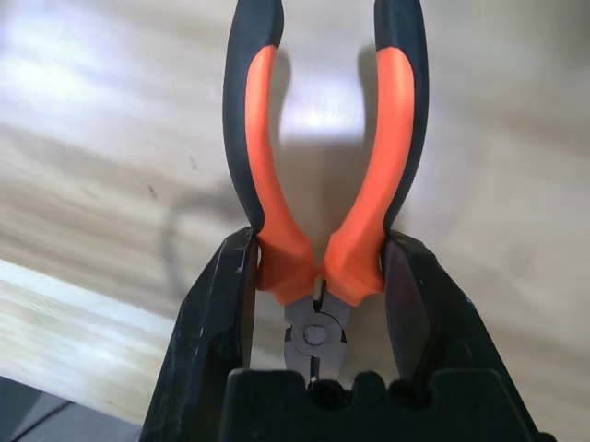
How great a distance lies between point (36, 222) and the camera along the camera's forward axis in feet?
0.502

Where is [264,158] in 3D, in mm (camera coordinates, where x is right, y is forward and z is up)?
(-6, 99, 16)

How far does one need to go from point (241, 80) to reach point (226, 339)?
62 millimetres

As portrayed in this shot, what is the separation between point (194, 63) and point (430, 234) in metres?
0.112

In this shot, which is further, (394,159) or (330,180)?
(330,180)

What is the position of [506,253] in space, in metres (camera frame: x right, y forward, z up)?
(0.084, 0.138, -0.013)

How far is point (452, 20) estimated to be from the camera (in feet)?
0.426

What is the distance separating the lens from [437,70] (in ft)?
0.435

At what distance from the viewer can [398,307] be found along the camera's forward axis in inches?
3.98

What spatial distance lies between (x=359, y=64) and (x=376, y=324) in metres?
0.100

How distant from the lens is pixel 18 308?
15.8cm

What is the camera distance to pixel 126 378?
15.7 centimetres

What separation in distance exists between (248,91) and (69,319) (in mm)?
130

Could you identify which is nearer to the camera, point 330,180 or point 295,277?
point 295,277

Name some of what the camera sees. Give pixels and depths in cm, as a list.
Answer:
- orange-and-black pliers (369, 219): 10.5 cm

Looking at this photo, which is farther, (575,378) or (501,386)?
(575,378)

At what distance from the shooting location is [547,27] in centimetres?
12.8

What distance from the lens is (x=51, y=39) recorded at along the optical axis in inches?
5.67
